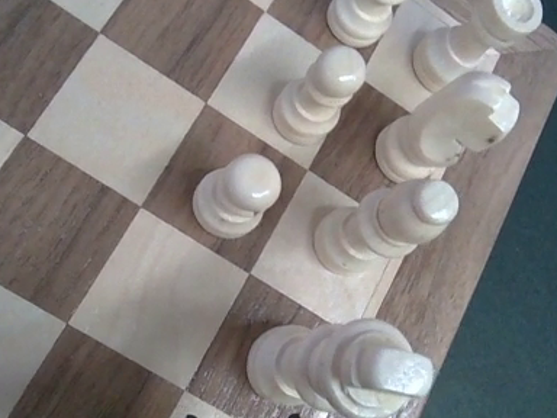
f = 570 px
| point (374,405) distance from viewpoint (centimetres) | 8.7 |
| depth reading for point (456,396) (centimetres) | 16.9 |
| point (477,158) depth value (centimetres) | 16.2 |
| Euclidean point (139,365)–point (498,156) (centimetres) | 11.3 |
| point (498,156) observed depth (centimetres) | 16.5 |
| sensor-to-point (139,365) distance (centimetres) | 12.1 |
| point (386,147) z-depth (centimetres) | 14.7 |
